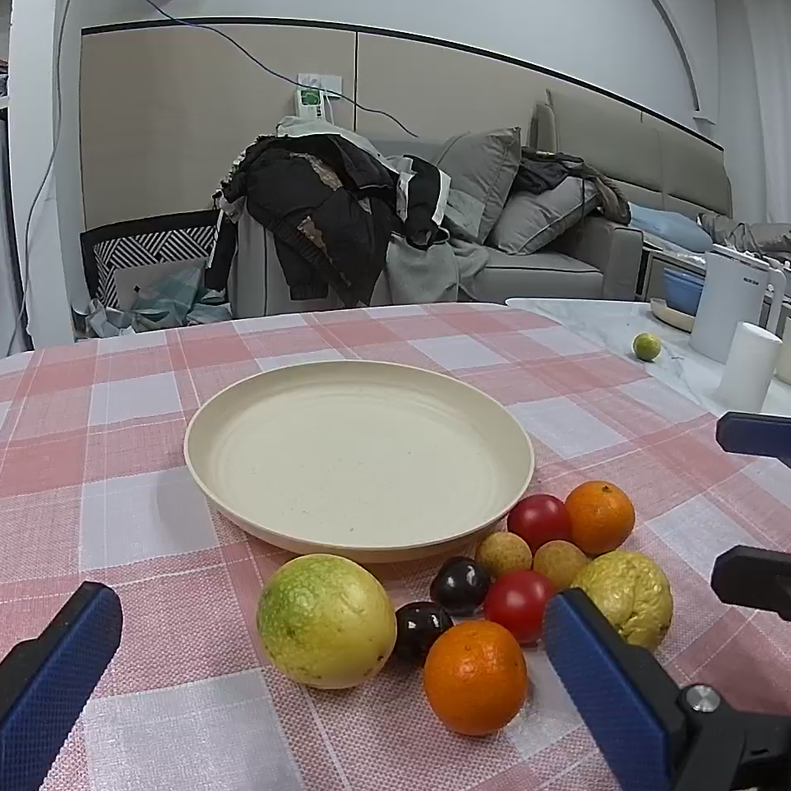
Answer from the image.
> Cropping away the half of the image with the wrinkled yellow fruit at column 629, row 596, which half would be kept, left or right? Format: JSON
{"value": "left"}
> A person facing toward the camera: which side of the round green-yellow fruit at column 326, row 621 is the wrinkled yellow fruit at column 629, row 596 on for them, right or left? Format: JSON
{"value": "left"}
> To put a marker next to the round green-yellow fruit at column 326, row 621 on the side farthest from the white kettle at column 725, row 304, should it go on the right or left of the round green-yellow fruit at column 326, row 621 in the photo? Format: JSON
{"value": "left"}
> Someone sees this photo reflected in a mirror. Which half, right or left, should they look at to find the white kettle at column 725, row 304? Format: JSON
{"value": "left"}
